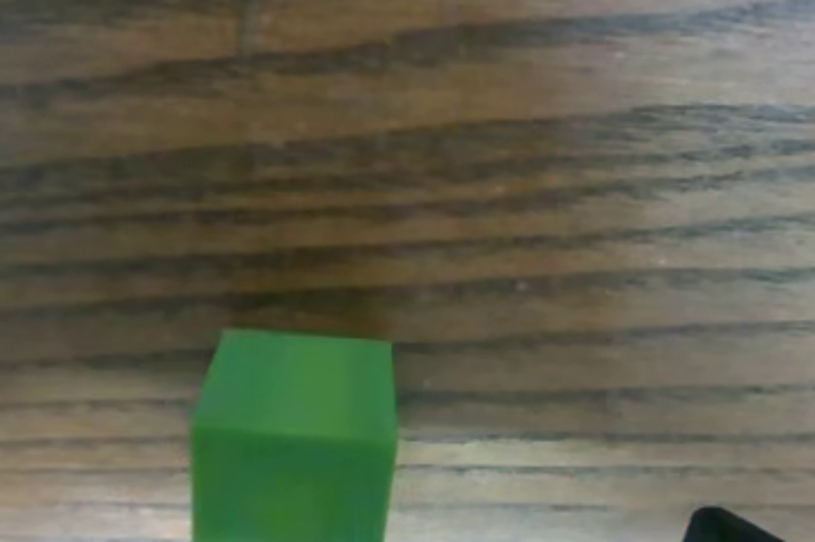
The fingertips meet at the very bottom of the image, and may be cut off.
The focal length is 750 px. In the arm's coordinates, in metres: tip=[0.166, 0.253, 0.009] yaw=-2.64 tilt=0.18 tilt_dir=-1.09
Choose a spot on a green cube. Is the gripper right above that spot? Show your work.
Green cube: pixel (298, 458)
Where the gripper would land: (322, 535)
Error right in the image ≈ -0.002 m
Error up in the image ≈ 0.013 m
Image right, in the arm's axes = (cos(yaw), sin(yaw)) = (cos(-2.64), sin(-2.64)) = (-0.877, -0.481)
Image up, in the arm's axes = (-sin(yaw), cos(yaw)) = (0.481, -0.877)
Move = error right × image right + error up × image up = -0.002 × (-0.877, -0.481) + 0.013 × (0.481, -0.877) = (0.008, -0.010) m
Goal = tip + move = (0.166, 0.253) + (0.008, -0.010) = (0.174, 0.243) m
Length of the move = √(0.008² + (-0.010)²) = 0.013 m
Lined up (within 0.02 m)? 0.013 < 0.02, so yes
